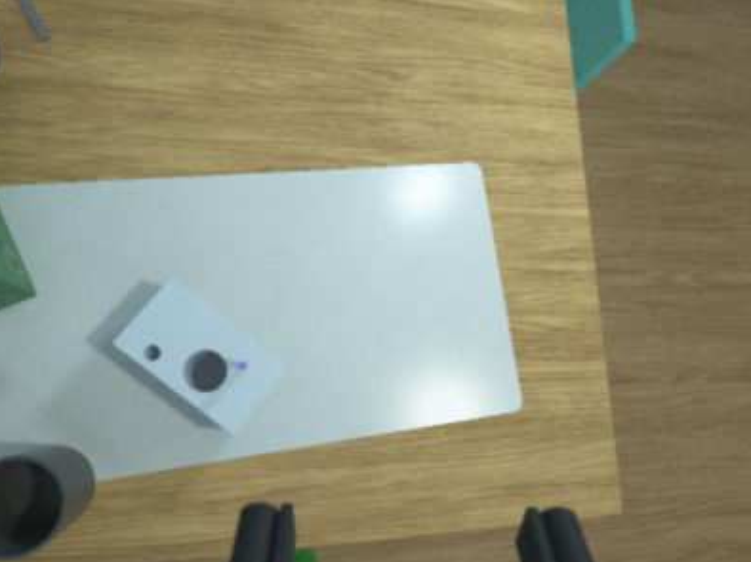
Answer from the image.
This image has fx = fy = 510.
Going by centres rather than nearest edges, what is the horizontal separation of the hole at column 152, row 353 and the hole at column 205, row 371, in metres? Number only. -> 0.05
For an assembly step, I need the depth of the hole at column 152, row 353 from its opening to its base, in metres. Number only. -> 0.02
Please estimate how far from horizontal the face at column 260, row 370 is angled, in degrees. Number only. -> 0
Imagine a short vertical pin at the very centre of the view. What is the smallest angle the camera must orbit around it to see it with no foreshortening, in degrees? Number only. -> 72
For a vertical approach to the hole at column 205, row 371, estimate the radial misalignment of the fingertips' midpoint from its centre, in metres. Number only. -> 0.08
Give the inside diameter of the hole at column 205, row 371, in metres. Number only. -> 0.04
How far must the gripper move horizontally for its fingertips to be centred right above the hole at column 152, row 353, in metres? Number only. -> 0.12
